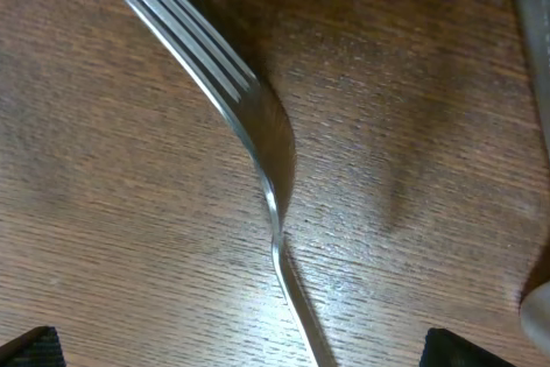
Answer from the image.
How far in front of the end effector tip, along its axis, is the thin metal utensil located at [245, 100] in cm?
~2.2 cm
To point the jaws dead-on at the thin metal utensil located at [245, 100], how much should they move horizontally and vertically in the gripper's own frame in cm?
0.2 cm to the right / 5.7 cm up
